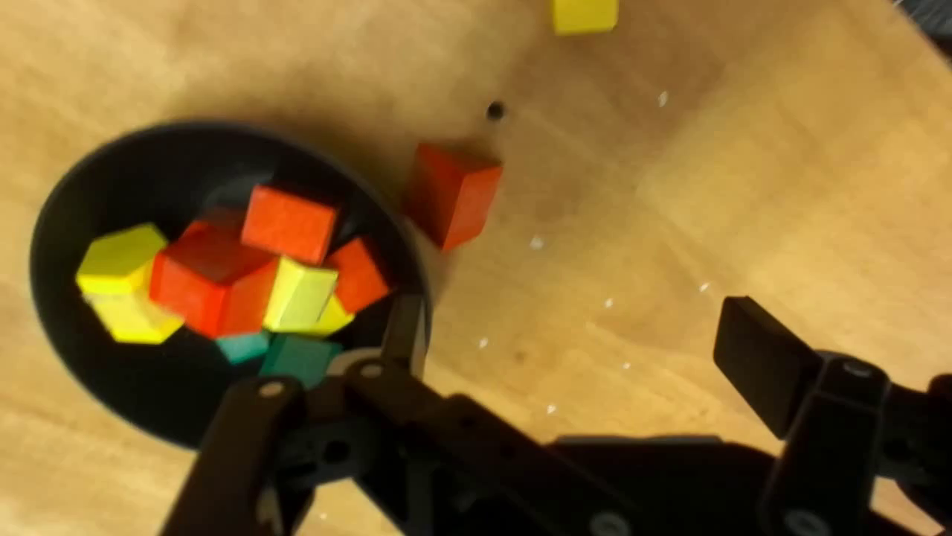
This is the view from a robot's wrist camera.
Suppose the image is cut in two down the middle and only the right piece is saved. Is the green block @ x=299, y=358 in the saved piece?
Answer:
no
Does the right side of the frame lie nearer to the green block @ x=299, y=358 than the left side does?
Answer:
no
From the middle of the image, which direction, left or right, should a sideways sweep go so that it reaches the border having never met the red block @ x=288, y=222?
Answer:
right
